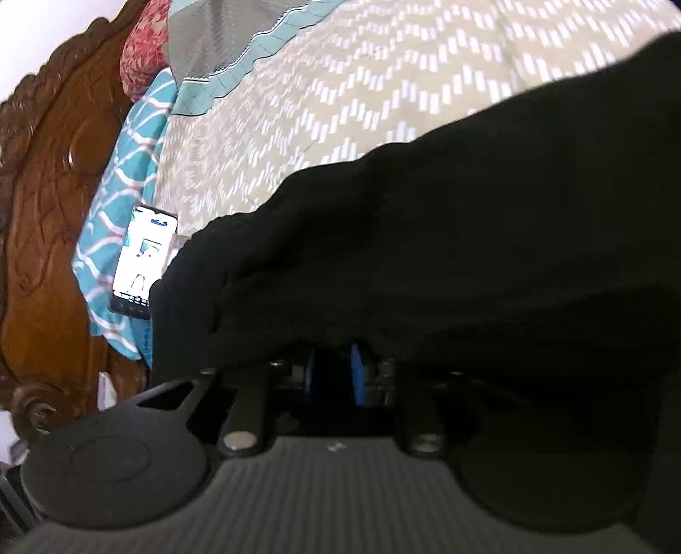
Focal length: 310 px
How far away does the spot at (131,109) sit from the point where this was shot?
68.8 centimeters.
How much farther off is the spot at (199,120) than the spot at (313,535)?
48.1 centimeters.
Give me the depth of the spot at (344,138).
19.3 centimeters.
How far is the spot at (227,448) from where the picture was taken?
5.4 centimeters.
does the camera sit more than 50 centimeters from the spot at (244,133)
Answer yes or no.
No.
